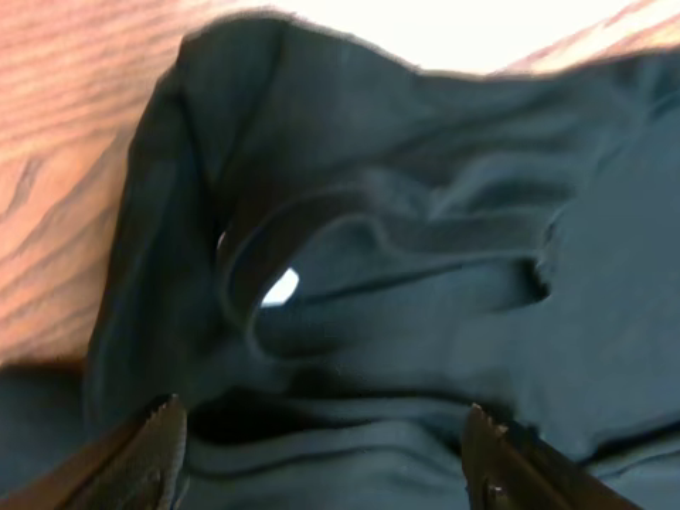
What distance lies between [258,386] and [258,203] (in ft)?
0.25

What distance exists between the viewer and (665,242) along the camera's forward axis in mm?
197

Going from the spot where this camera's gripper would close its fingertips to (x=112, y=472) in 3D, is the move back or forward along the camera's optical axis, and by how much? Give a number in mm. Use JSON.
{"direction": "back", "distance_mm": 29}

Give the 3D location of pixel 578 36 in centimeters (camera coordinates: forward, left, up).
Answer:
(17.1, -8.8, 8.1)

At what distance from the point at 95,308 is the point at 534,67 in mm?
190

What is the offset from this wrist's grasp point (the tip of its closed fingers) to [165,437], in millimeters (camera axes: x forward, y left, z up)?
(-9, 30, -1)

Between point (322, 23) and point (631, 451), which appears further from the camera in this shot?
point (631, 451)

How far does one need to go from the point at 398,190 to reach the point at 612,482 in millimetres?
184

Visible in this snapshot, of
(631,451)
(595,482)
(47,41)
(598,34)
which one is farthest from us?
(631,451)

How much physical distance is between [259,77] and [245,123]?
0.02m

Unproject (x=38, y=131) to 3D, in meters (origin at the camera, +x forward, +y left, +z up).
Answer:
(0.157, 0.105, 0.043)

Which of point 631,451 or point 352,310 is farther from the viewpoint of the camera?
point 631,451

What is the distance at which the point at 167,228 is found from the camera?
0.17 m

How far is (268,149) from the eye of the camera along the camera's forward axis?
0.17m

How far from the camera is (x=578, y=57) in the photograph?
6.79 inches

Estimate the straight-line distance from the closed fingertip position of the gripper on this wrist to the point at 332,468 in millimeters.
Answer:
123

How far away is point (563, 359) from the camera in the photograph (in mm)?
205

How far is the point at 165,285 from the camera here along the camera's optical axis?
0.17 m

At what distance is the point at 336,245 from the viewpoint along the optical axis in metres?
0.17

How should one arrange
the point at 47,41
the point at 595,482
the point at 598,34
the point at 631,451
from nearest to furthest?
1. the point at 595,482
2. the point at 47,41
3. the point at 598,34
4. the point at 631,451

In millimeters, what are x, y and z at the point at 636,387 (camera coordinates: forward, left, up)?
(214, -137, -61)

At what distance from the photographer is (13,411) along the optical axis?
17.6 cm

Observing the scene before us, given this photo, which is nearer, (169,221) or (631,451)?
(169,221)

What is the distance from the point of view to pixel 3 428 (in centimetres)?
17.6

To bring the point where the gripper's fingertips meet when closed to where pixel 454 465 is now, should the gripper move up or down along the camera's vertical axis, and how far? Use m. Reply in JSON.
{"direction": "down", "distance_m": 0.061}

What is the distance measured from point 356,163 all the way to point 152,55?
0.08m

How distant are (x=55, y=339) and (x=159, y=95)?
0.337 ft
